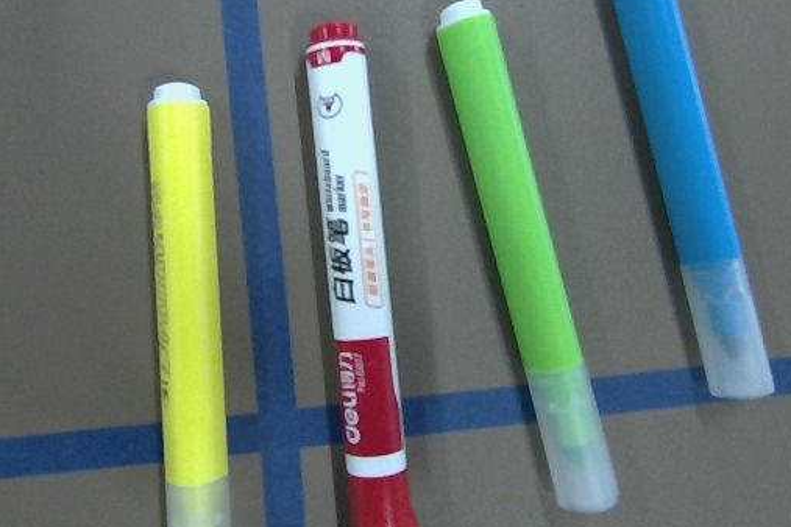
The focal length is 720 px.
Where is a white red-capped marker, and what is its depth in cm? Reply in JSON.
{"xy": [356, 297], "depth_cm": 17.9}
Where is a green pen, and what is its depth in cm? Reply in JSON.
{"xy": [518, 265], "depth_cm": 18.5}
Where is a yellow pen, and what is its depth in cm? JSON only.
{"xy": [187, 309], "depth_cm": 17.7}
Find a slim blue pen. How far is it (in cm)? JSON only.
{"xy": [681, 141], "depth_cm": 19.0}
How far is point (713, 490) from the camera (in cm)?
19.4
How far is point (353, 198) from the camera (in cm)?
18.1
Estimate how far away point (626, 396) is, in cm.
19.5
